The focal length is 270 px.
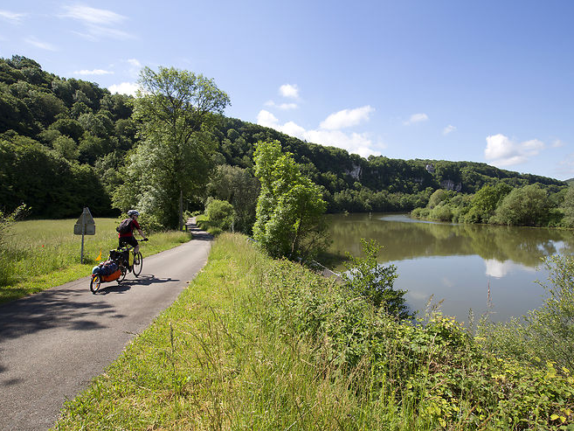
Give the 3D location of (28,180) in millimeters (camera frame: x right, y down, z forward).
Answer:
(-39138, -5288, 41985)

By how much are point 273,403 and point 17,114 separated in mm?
83809

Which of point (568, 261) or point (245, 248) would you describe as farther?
point (245, 248)

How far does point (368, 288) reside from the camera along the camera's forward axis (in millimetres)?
8674

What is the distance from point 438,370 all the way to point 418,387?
1.67 ft

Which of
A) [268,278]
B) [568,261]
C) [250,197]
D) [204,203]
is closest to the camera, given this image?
[268,278]

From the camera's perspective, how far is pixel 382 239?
3938cm

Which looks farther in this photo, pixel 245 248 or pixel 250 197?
pixel 250 197

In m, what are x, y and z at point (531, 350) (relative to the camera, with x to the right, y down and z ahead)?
(6.53, 3.59, 7.16)

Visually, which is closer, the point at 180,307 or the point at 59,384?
the point at 59,384

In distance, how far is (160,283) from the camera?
807cm

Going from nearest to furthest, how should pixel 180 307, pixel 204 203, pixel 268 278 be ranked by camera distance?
pixel 180 307
pixel 268 278
pixel 204 203

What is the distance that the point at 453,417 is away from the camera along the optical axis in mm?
2838

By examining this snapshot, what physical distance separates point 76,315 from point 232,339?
3705 millimetres

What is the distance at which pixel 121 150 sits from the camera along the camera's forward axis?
6786 cm

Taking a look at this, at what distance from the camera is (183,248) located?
16771 millimetres

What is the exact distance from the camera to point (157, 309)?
18.9 ft

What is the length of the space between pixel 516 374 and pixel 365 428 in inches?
101

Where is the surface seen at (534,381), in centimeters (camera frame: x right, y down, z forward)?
(293, 196, 317)

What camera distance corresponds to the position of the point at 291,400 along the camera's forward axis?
2328 mm

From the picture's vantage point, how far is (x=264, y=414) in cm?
212

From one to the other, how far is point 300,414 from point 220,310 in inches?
136

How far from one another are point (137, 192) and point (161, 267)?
21391 mm
